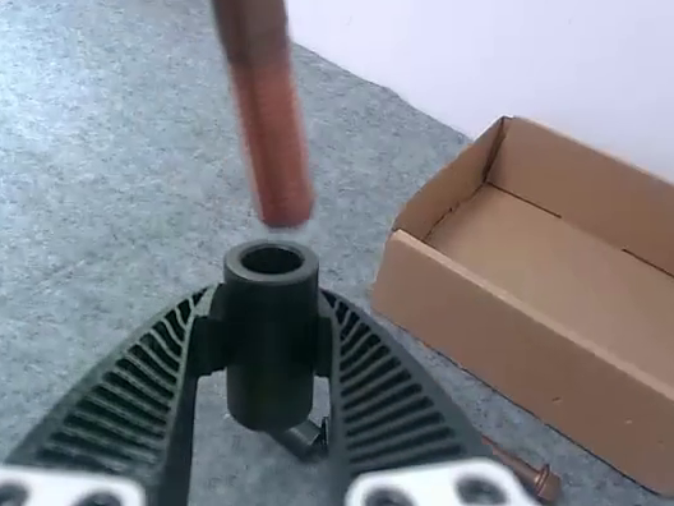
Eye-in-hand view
### The black sleeve less wide than 6 cm?
a. Yes
b. No
a

### Could you tell me how long the black sleeve is in the real world?
a. 8.4 cm
b. 4.3 cm
b

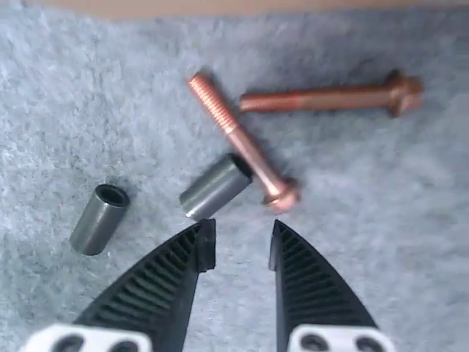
### Could you tell me how long the sleeve is in the real world?
a. 3.7 cm
b. 7.1 cm
a

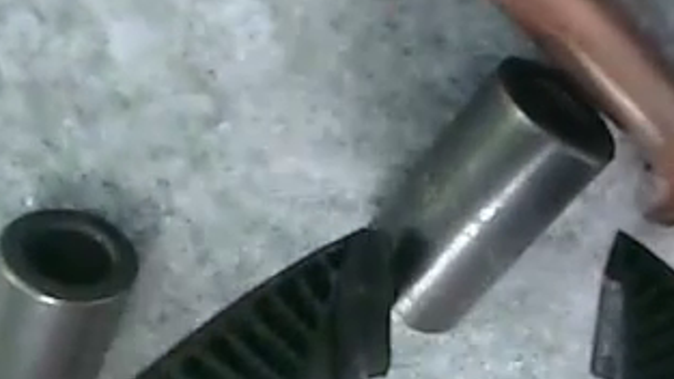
### Could you tell me how long the loose sleeve is in the real world?
a. 2.1 cm
b. 4.9 cm
c. 7.5 cm
d. 3.2 cm
d

